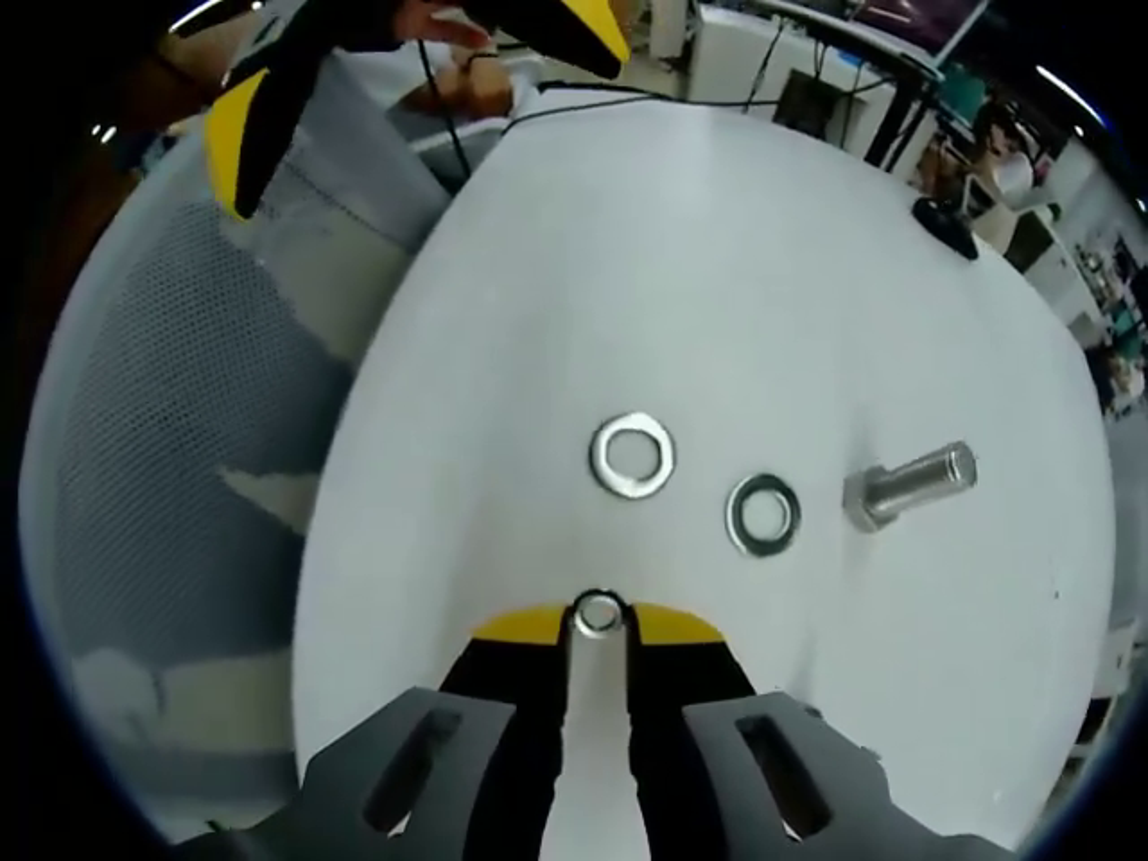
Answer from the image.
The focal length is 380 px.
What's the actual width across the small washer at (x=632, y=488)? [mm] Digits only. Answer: 34
